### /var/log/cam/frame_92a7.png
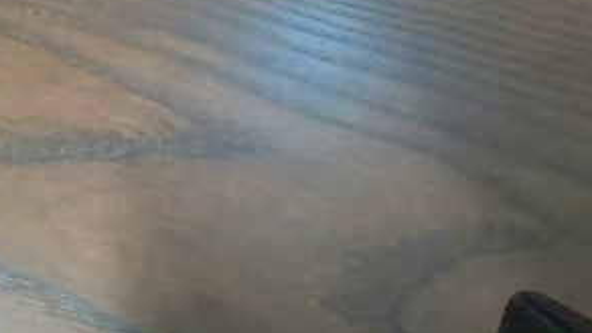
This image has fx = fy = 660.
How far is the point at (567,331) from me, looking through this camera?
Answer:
Roughly 9.0 centimeters
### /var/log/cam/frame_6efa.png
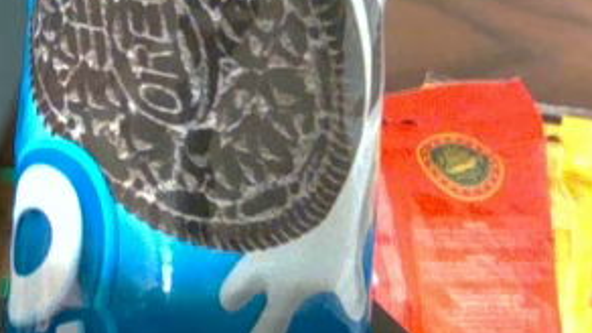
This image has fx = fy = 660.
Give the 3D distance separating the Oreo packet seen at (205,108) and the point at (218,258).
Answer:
Roughly 1.5 centimeters
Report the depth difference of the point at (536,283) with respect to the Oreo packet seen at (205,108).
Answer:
Roughly 16.9 centimeters
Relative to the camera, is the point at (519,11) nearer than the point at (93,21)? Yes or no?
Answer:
No
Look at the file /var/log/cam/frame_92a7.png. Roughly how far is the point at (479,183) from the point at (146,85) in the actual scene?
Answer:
Roughly 9.9 centimeters
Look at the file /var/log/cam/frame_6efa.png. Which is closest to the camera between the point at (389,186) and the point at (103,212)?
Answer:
The point at (103,212)
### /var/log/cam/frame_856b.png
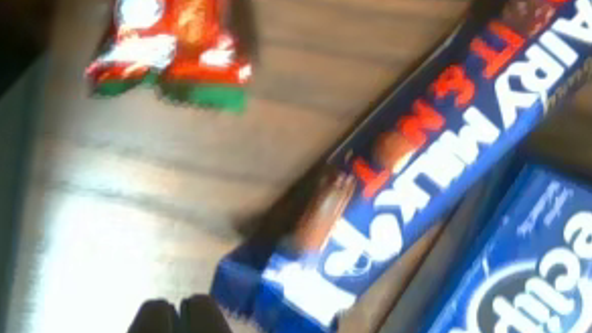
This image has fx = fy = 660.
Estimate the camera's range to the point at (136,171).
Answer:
Roughly 18.0 centimeters
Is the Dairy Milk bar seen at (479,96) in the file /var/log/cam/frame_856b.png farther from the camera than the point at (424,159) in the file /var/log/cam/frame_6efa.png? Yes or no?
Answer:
No
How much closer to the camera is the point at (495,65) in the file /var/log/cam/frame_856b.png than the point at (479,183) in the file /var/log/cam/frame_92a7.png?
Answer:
4.0 centimeters
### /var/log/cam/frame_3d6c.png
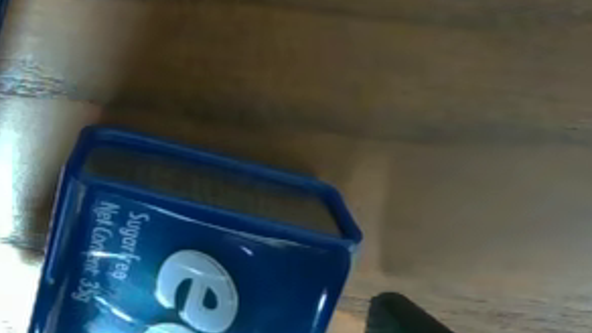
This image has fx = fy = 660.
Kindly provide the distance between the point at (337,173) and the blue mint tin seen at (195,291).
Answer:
Roughly 3.2 centimeters
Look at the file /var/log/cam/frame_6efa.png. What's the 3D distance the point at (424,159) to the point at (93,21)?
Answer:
Roughly 18.3 centimeters
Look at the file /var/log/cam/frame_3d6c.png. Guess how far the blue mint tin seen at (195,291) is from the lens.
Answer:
Roughly 8.3 centimeters
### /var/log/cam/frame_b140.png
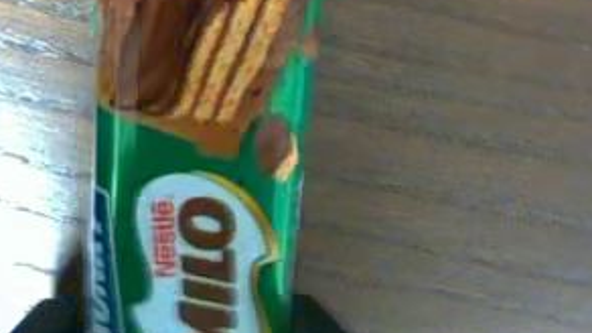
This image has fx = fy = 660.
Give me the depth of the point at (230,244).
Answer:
Roughly 7.5 centimeters
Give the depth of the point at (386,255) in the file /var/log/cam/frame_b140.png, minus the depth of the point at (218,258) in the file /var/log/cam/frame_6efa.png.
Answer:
3.5 centimeters
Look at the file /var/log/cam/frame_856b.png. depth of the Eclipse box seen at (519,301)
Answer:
Roughly 18.4 centimeters
